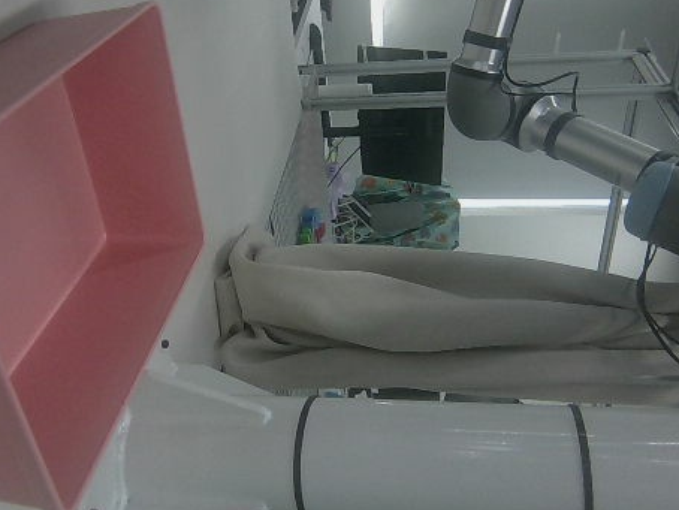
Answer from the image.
Q: Determine whether the spot at <296, 295> is located at a distance greater than 80 centimeters from the camera. Yes or no?
A: Yes.
Q: Checking: how far is the basket located at <42, 290> from my camera right now?
A: The basket located at <42, 290> has a depth from the camera of 56.6 centimeters.
Q: Is the spot at <90, 376> farther from the camera than the spot at <283, 69>, or is it the other way around?
A: Comparing how far the spot at <90, 376> and the spot at <283, 69> are from the camera, the farther is the spot at <283, 69>.
Q: What's the straight distance from the spot at <283, 69> over to the basket located at <42, 290>?
A: The basket located at <42, 290> lies at a distance from the spot at <283, 69> of about 108.9 centimeters.
Q: Check whether the distance from the camera to the spot at <359, 337> is below 40 centimeters. Yes or no?
A: No.
Q: Estimate the distance from the camera to the spot at <500, 470>.
A: Measured from the camera, the spot at <500, 470> is 64.1 centimeters away.
Q: From this vantage point, how far off is the spot at <213, 225>?
A: From where the picture was taken, the spot at <213, 225> is about 103.0 centimeters away.
Q: How far away does the spot at <619, 506> sit from the point where this was shot?
A: In camera coordinates, the spot at <619, 506> has a depth of 62.5 centimeters.
